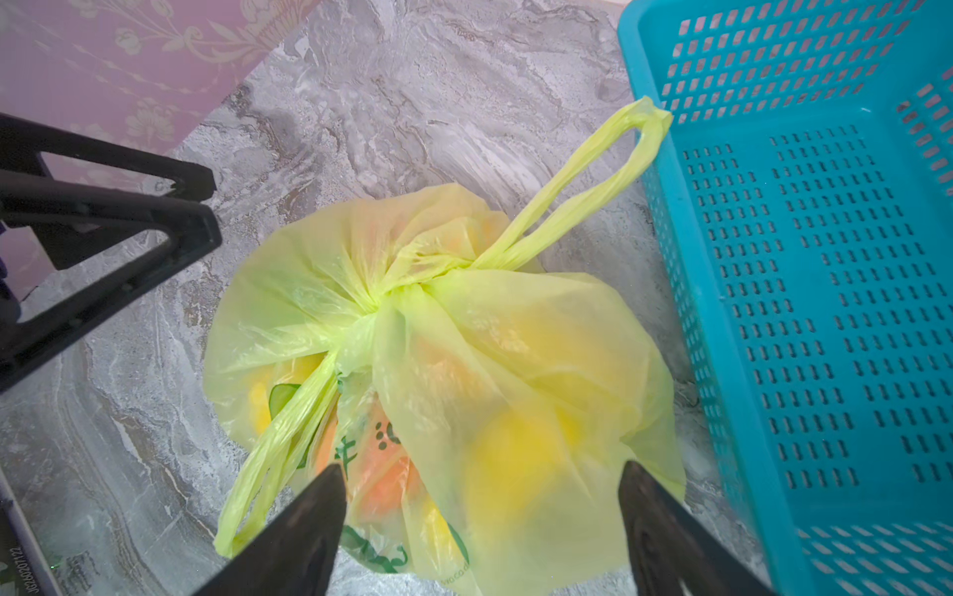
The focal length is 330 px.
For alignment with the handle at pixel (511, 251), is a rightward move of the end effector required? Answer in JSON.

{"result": true}

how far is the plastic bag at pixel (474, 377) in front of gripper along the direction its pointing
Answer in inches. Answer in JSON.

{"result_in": 1.8}

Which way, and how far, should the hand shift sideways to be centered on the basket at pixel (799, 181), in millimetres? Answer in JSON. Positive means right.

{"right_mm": 267}

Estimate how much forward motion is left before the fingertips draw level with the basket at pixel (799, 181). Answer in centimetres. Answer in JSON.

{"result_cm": 22.0}

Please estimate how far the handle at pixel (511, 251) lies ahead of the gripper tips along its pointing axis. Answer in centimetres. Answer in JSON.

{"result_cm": 9.7}

